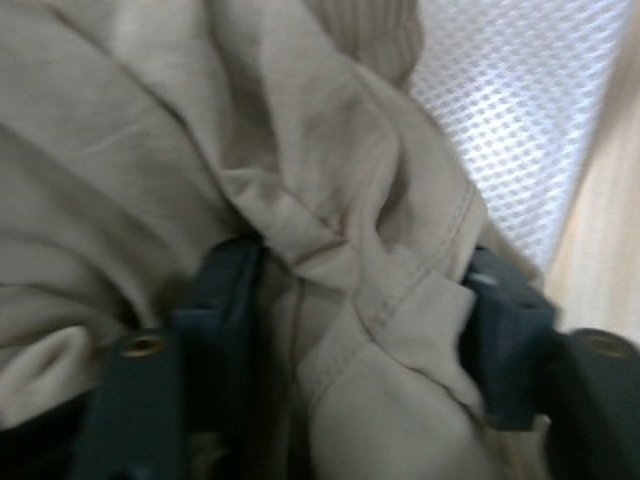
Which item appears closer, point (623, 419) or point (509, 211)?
point (623, 419)

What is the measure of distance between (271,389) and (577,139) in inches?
5.01

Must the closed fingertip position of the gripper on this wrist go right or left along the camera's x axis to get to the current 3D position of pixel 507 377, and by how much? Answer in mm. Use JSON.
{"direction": "right", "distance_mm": 24}

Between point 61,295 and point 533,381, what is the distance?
0.103 m

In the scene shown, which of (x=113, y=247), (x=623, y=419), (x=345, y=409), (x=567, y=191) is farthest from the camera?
(x=567, y=191)

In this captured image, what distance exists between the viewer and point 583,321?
124 millimetres

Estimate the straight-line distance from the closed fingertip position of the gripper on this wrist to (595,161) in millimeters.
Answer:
91

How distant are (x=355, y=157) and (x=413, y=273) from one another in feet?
0.084

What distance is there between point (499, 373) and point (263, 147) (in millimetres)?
62

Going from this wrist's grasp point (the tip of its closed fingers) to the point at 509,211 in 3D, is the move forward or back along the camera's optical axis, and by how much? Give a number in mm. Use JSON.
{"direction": "forward", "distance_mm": 28}

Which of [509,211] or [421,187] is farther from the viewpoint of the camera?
[509,211]

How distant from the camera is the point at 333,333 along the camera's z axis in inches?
3.17

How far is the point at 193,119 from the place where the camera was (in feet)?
0.284

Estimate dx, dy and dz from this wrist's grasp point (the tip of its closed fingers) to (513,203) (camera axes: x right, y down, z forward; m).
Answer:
(0.055, -0.020, 0.029)

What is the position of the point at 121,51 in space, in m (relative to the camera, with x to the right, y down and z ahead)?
(-0.041, -0.039, 0.088)

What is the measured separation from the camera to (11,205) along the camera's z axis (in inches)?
4.16

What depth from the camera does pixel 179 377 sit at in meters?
0.061

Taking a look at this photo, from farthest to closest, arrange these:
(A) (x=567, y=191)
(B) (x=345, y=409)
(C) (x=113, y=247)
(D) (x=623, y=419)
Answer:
(A) (x=567, y=191) → (C) (x=113, y=247) → (B) (x=345, y=409) → (D) (x=623, y=419)

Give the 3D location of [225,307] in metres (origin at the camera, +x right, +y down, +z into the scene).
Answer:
(-0.016, 0.011, 0.073)

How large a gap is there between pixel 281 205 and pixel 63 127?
0.048m

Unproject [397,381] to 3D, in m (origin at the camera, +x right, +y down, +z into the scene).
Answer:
(0.013, 0.025, 0.076)

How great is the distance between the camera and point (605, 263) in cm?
12.8

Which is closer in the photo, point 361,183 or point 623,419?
point 623,419

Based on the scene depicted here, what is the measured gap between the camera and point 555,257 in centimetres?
13.3

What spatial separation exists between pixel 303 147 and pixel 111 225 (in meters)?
0.049

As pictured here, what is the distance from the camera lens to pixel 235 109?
9.1cm

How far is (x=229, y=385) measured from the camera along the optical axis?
0.074 m
